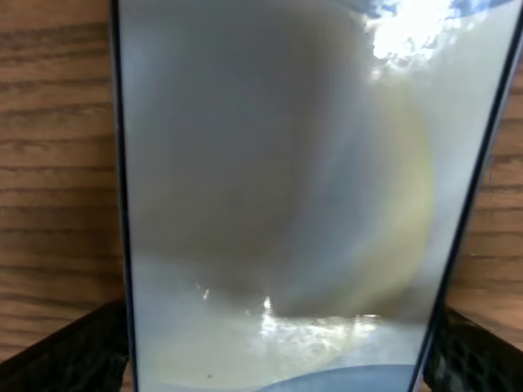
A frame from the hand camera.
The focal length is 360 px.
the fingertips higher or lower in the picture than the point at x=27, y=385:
higher
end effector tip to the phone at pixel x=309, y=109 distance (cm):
6
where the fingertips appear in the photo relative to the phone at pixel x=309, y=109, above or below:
below
